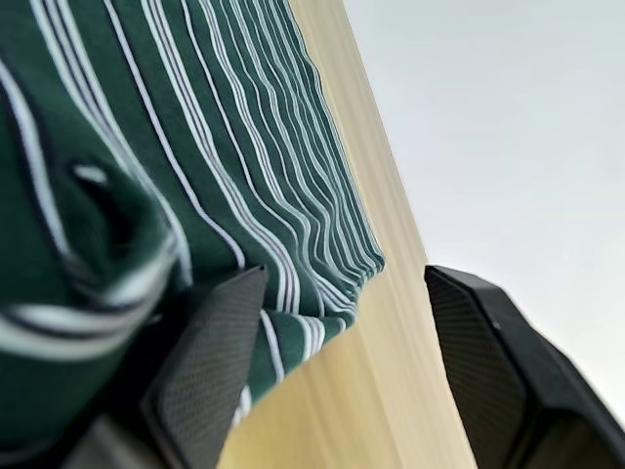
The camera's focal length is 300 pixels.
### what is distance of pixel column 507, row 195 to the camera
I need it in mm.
478

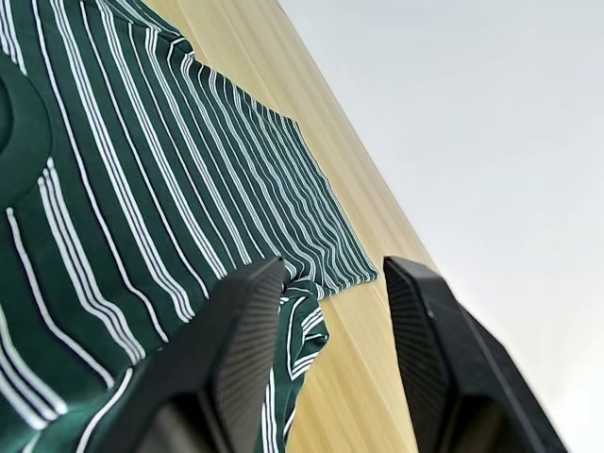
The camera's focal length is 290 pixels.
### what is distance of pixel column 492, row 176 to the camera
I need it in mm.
548

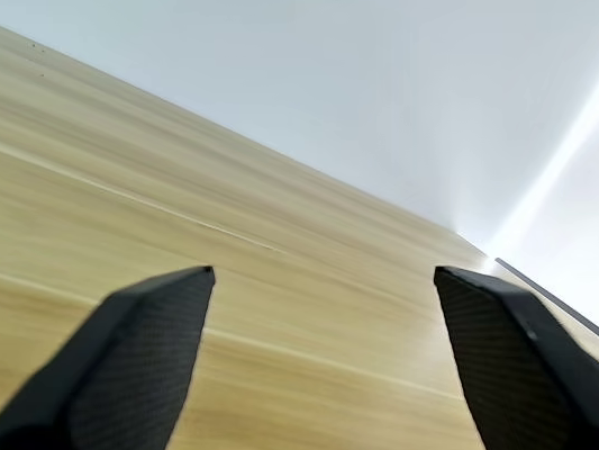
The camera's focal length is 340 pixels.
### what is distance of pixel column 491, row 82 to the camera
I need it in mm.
667

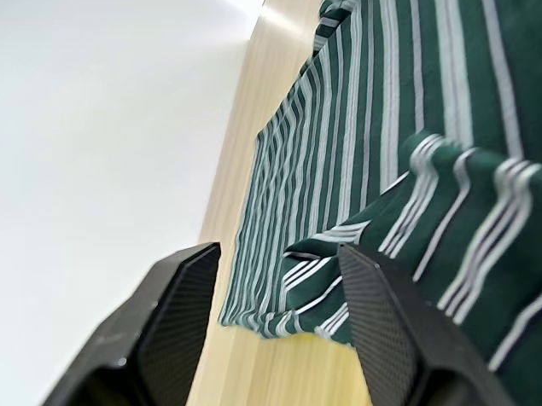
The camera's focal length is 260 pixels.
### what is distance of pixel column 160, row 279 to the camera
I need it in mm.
67

